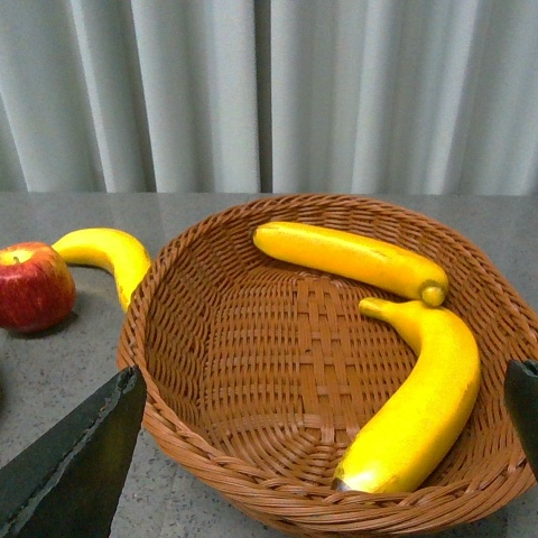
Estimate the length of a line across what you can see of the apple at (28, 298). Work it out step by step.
Physical size ≈ 7.1 cm
Endpoints: (8, 246), (41, 329)
Size in pixels = √((41 - 8)² + (329 - 246)²) = 89 px
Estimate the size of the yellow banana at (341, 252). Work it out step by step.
Physical size ≈ 17.4 cm
Endpoints: (257, 227), (448, 285)
Size in pixels = √((448 - 257)² + (285 - 227)²) = 200 px
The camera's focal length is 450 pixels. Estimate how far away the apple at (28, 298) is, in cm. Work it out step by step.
Depth = focal length · physical size / size in pixels = 450 · 7.1 / 89 = 35.9 cm
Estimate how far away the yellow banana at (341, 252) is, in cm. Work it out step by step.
Depth = focal length · physical size / size in pixels = 450 · 17.4 / 200 = 39.1 cm
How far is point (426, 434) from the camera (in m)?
0.217
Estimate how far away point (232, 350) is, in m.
0.323
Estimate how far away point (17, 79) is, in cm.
58.4
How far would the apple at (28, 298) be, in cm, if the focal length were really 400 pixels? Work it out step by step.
Depth = focal length · physical size / size in pixels = 400 · 7.1 / 89 = 31.9 cm
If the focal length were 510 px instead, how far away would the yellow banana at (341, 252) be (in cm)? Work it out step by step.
Depth = focal length · physical size / size in pixels = 510 · 17.4 / 200 = 44.4 cm
